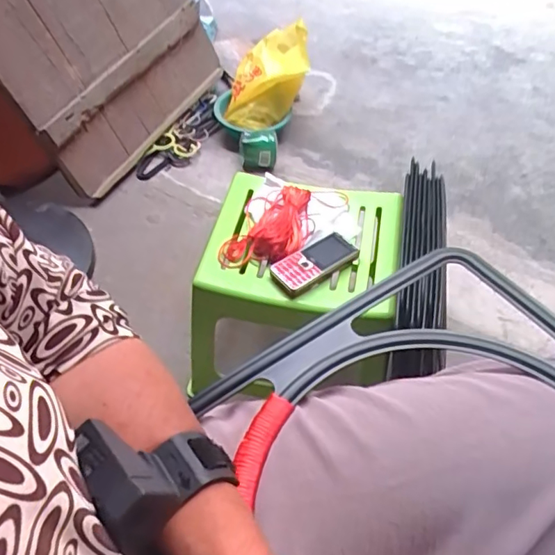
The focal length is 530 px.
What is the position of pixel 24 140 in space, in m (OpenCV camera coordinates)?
(-0.554, -0.301, 1.169)

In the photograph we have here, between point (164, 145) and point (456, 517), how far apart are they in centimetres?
129.9

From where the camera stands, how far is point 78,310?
0.335 metres

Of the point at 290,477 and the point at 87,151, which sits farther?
the point at 87,151

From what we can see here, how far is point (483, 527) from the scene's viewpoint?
1.062 ft

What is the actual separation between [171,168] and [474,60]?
37.00 inches

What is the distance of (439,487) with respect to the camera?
32.4 cm

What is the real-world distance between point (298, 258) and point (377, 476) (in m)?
0.467

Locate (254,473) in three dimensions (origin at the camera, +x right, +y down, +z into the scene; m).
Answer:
(-0.014, 0.122, 0.331)

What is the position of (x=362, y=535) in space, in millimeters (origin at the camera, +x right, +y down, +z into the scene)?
(51, 154, 319)

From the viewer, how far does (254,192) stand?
0.873m

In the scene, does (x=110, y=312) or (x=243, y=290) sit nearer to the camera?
(x=110, y=312)

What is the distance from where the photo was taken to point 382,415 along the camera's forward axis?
1.147ft

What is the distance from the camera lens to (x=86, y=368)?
12.40 inches

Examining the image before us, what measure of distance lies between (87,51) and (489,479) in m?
1.262

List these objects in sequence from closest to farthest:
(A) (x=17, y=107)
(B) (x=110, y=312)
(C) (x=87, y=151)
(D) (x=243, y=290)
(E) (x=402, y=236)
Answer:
(B) (x=110, y=312) → (D) (x=243, y=290) → (E) (x=402, y=236) → (A) (x=17, y=107) → (C) (x=87, y=151)

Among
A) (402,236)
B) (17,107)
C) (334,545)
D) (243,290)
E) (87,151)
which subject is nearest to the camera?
(334,545)

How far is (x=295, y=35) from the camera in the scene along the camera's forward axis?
157.7cm

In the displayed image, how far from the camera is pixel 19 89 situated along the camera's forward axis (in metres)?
1.093

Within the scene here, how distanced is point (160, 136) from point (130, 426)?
4.152ft

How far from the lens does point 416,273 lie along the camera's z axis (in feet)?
1.402

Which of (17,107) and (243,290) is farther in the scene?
(17,107)

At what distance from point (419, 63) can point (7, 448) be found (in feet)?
6.202
